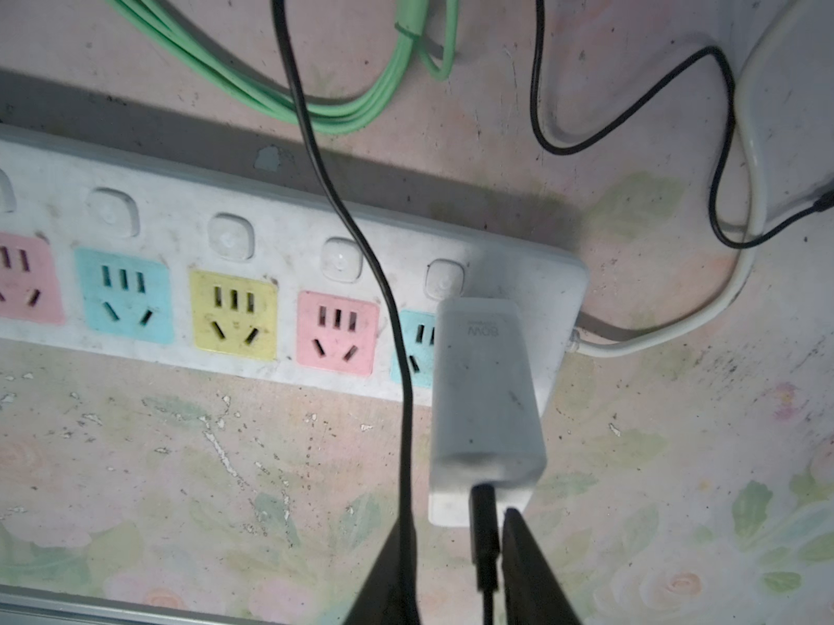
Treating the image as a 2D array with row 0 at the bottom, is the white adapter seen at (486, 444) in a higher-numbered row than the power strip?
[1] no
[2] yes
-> 1
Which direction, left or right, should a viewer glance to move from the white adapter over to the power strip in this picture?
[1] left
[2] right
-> 1
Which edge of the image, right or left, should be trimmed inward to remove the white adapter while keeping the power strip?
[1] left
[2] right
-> 2
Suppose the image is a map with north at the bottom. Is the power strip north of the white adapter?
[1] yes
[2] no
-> 2
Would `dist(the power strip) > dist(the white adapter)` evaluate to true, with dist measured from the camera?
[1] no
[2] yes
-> 2
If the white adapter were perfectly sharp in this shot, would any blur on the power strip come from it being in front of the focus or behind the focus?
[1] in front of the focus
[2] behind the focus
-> 2
